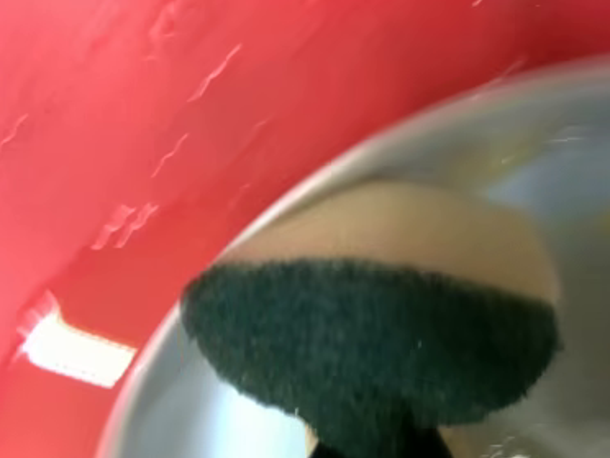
Q1. Please tell me the depth of the sponge near (371, 350) as seen from the camera.
Options: 195 mm | 80 mm | 125 mm
A1. 80 mm

Q2. From where this photo was taken, how far away is the spot at (361, 375)?
Options: 127 mm | 80 mm
A2. 80 mm

Q3. i need the depth for the spot at (250, 43)
Options: 52 mm | 91 mm
A3. 91 mm

Q4. Say the depth of the spot at (300, 107).
Options: 52 mm | 93 mm
A4. 93 mm

Q5. Not the pixel distance, the real one: how far is the spot at (300, 107) from the sponge near (371, 350)?
Options: 42 mm | 80 mm | 150 mm
A5. 42 mm

Q6. Report the depth value at the spot at (371, 160).
Options: 92 mm | 131 mm
A6. 92 mm

